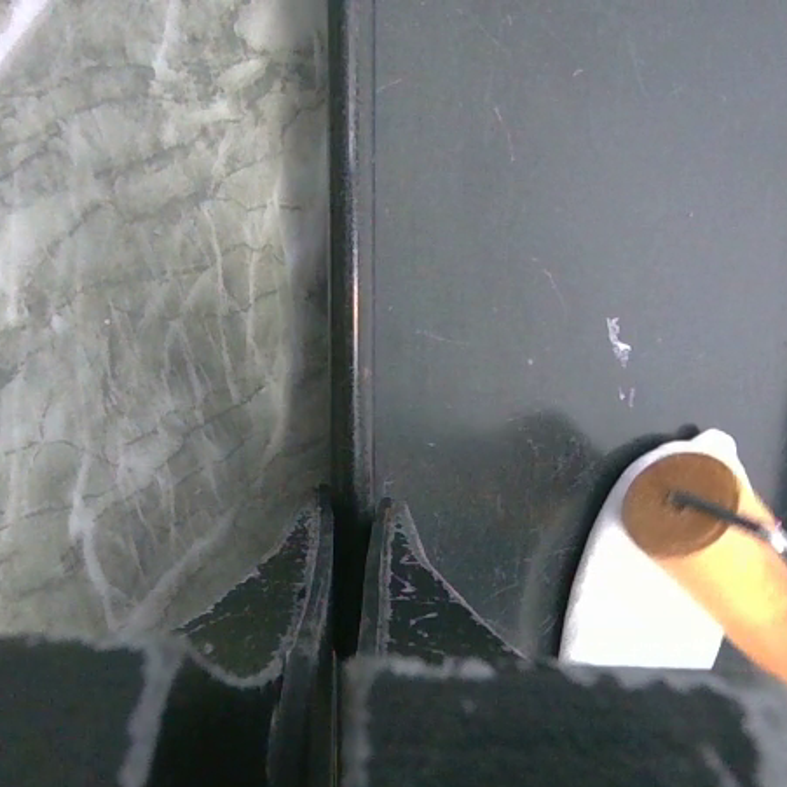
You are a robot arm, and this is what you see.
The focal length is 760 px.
whats the distance gripper tips -> the rolling pin @ 698,519
Roughly is fine.
9 centimeters

gripper has to go left to reach the black tray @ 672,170? True or false?
false

How far must I push the gripper forward so the fingertips line up with the black tray? Roughly is fine.
9 centimeters

